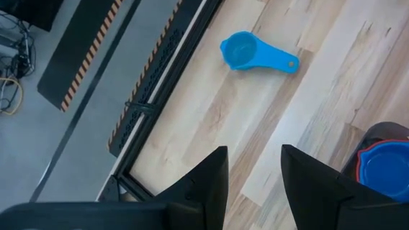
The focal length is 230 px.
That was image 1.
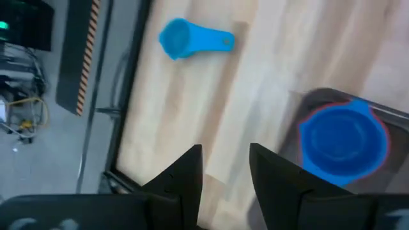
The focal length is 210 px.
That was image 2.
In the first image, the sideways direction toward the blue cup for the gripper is right.
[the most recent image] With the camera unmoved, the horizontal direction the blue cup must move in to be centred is left.
